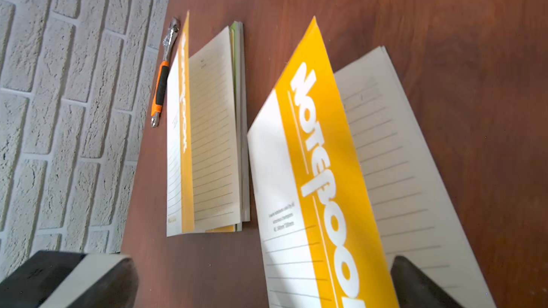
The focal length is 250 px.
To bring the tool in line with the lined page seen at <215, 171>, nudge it left.
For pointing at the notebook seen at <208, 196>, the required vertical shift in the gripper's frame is down.
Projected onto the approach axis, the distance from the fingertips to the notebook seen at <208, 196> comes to 0.14 m.
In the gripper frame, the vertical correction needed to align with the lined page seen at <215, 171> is 0.07 m down.
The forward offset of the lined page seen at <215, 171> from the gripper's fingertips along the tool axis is 0.15 m.
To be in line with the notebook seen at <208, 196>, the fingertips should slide 0.06 m to the left.
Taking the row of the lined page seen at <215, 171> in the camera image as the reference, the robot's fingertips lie below it.
